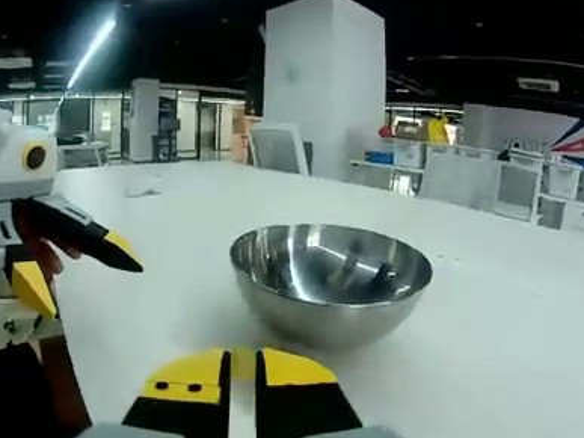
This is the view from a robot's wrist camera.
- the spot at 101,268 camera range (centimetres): 40.3
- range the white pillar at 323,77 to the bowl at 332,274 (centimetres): 304.3
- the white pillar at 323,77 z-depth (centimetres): 299.2
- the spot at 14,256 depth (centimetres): 16.1
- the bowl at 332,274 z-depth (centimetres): 34.8
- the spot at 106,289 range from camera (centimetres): 35.1
